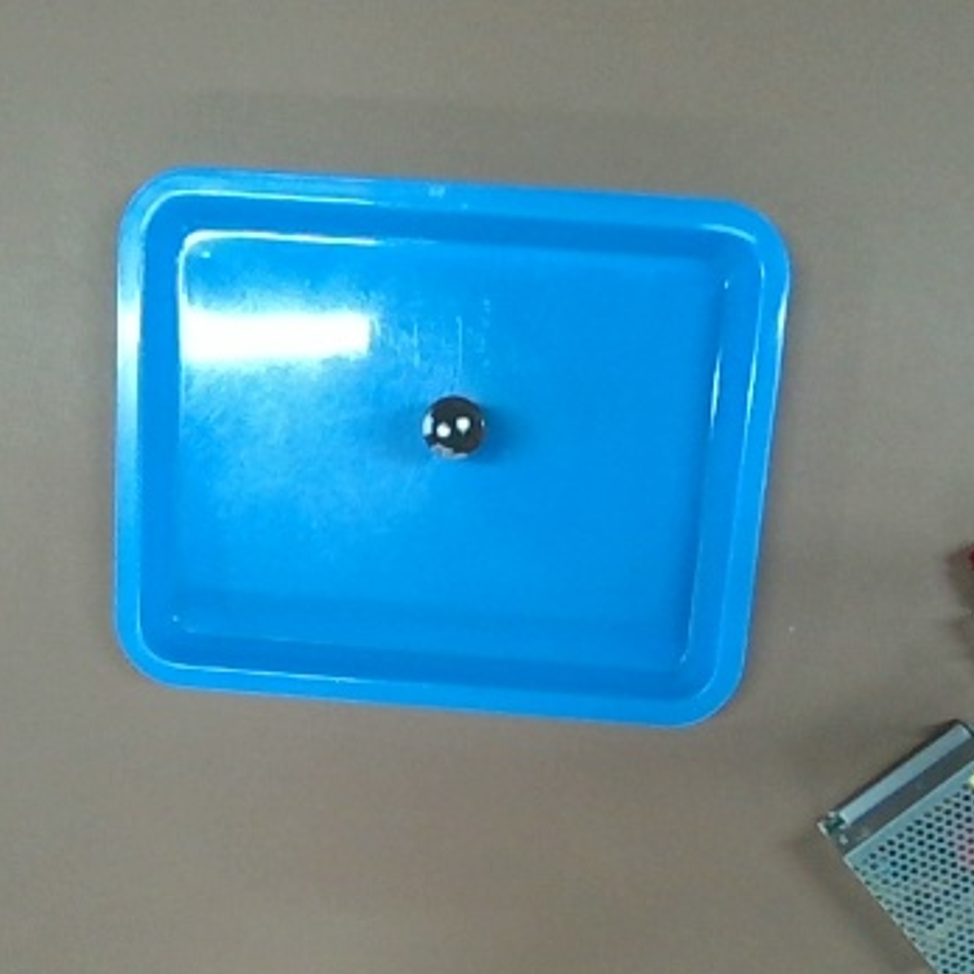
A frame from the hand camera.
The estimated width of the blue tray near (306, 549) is 33 cm.
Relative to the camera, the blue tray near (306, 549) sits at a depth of 59 cm.
